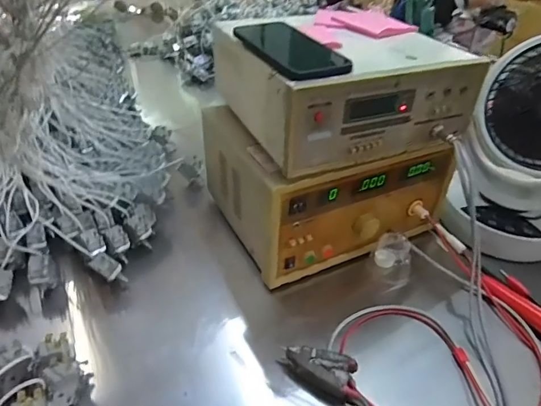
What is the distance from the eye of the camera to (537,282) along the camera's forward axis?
0.630m

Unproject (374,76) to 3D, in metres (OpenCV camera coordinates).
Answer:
(0.112, -0.136, 0.443)

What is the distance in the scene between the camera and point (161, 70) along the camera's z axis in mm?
1358

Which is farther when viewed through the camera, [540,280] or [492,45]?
[492,45]

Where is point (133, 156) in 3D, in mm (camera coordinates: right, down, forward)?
(-253, -86, 760)

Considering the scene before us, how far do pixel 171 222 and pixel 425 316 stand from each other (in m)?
0.430

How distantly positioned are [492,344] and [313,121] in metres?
0.356

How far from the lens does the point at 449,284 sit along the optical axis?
593 mm

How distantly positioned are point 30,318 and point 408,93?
1.805 ft

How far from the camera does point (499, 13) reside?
1.200m

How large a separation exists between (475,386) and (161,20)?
1.840 metres

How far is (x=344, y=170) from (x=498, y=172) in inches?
12.67

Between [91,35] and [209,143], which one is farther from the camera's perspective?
[91,35]

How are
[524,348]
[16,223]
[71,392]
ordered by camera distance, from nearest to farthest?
[71,392]
[524,348]
[16,223]

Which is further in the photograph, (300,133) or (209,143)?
(209,143)

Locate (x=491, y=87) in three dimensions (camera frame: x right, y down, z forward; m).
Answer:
(0.312, -0.163, 0.579)

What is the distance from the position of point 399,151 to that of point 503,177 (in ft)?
0.844

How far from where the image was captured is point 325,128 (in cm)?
45.5

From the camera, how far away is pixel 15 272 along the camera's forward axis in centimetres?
56.6

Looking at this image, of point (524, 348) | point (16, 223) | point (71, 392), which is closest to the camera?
point (71, 392)

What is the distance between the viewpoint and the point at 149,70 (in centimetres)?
136.6

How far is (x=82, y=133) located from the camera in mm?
770

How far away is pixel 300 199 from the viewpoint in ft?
1.673
